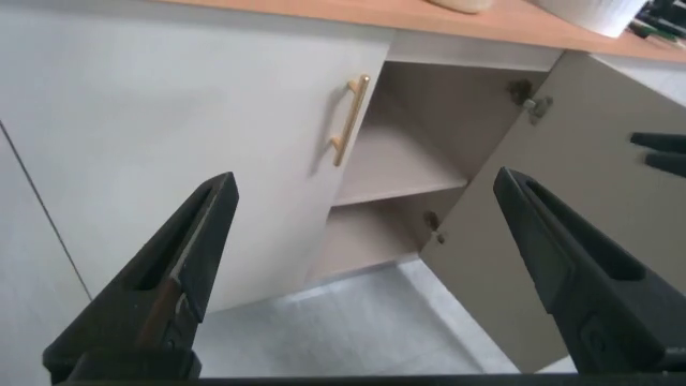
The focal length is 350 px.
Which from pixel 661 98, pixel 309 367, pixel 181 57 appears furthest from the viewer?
pixel 309 367

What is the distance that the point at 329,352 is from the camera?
2.816ft

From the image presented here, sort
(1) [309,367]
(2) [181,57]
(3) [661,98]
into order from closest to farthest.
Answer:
(2) [181,57] < (3) [661,98] < (1) [309,367]

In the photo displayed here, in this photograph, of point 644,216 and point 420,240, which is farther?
point 420,240

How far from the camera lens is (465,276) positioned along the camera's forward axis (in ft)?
2.959

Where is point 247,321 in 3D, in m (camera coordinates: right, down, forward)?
(-0.226, 0.293, 0.825)

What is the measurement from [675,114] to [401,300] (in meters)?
0.733

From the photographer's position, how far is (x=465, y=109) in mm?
804

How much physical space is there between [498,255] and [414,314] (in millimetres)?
317

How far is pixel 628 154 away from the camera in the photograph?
575 millimetres

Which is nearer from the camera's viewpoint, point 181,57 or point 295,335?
point 181,57

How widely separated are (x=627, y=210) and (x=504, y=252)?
26.0 cm

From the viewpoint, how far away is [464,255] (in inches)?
35.13

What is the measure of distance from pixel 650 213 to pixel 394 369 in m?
0.629

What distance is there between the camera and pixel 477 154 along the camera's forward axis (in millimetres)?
816

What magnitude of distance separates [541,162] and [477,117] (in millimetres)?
178

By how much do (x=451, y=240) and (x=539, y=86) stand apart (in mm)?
425

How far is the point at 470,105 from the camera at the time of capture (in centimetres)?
79.6

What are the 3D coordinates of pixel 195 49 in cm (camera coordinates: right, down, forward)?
(-12.4, -12.5, 29.2)

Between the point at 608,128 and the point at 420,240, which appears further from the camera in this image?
the point at 420,240

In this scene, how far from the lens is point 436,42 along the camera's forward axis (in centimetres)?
41.4

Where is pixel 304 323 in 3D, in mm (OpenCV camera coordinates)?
(-95, 318, 881)

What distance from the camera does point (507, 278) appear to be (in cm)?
80.8
